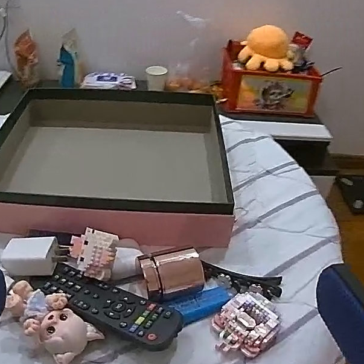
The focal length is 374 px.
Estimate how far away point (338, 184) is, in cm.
155.0
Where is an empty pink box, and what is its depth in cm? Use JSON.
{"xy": [100, 222], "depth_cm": 36.0}
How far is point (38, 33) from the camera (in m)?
1.299
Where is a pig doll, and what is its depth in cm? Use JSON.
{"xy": [55, 321], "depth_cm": 26.8}
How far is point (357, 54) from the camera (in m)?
1.321
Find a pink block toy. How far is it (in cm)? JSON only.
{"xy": [97, 252], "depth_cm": 31.7}
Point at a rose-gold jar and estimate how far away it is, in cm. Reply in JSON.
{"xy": [171, 273], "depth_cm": 30.6}
